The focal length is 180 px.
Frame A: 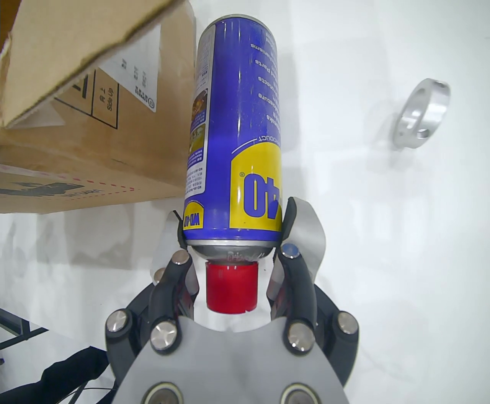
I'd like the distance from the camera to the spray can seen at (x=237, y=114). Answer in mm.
Around 101 mm
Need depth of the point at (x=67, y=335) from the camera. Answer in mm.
Around 249 mm
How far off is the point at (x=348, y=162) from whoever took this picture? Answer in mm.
Around 173 mm
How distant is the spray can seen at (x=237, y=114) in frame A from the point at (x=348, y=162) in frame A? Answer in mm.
Around 126 mm
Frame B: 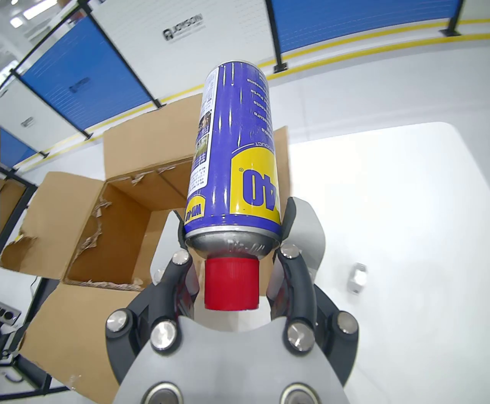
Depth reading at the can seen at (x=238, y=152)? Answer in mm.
Around 114 mm
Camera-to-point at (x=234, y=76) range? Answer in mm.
Around 142 mm
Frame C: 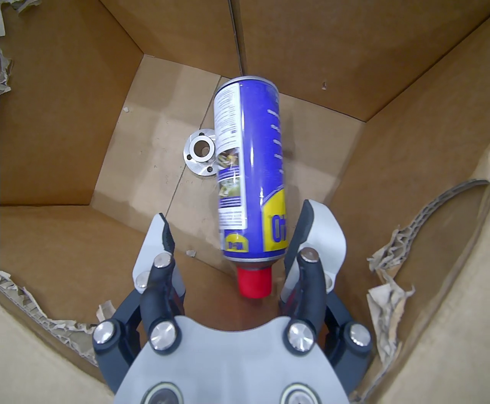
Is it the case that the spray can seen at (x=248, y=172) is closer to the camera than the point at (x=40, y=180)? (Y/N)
Y
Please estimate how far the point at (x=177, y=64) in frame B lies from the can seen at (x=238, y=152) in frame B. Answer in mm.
Around 2140 mm
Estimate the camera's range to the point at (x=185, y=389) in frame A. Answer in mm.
Around 45 mm
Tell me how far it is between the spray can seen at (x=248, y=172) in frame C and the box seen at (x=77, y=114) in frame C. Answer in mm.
Around 206 mm
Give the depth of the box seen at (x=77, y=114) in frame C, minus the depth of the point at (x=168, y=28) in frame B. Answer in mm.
-1286 mm
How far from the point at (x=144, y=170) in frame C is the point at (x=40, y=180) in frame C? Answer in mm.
Around 103 mm
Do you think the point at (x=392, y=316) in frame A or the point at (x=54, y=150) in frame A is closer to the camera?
The point at (x=54, y=150) in frame A
